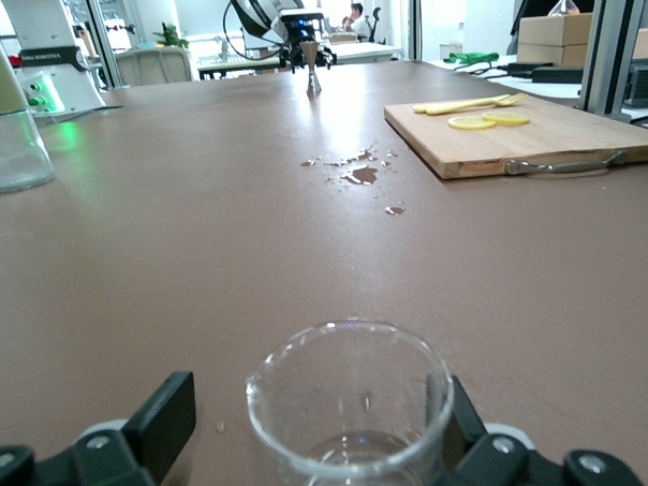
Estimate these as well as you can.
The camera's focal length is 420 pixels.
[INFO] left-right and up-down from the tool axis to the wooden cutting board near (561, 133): right by 24.8 cm, up by 13.2 cm
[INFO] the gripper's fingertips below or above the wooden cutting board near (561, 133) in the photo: below
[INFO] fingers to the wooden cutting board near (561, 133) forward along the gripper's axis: 29.9 cm
